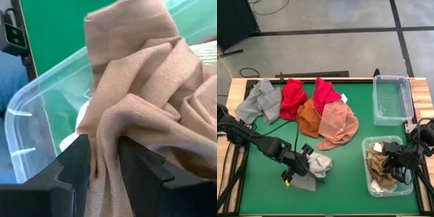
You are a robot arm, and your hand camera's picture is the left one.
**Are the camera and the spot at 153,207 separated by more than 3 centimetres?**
Yep.

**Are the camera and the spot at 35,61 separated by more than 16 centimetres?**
Yep.

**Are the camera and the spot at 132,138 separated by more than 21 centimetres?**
Nope.

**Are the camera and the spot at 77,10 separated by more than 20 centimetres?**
Yep.

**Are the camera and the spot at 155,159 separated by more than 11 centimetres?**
Nope.

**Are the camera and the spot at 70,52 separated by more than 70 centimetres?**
Nope.

